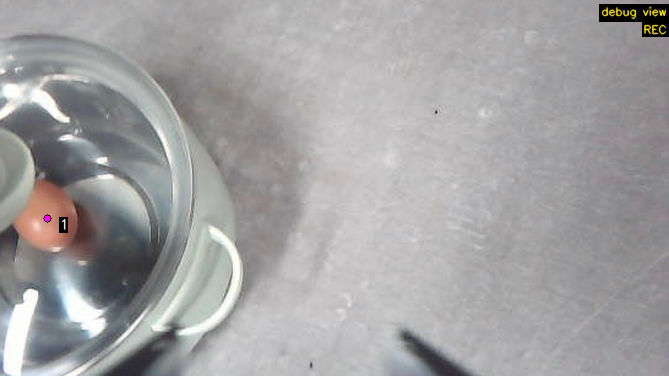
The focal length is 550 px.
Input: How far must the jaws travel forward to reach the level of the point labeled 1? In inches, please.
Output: 9.7
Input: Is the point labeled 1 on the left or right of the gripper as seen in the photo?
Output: left
